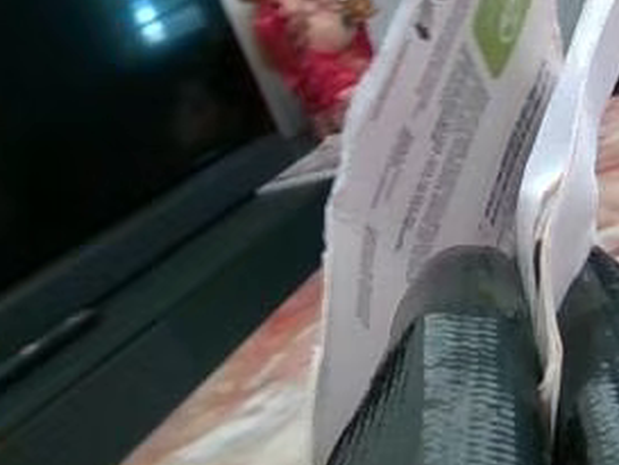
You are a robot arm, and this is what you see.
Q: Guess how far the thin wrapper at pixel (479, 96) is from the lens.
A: 4.5 inches.
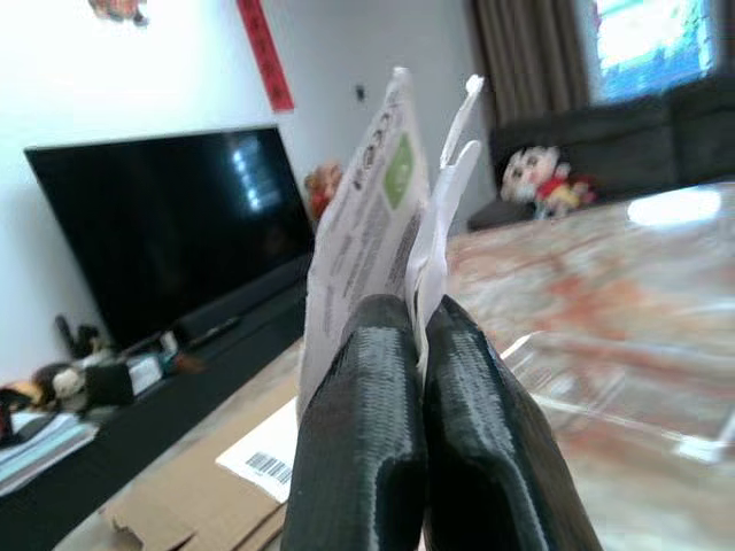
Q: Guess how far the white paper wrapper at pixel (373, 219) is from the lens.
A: 4.6 inches.
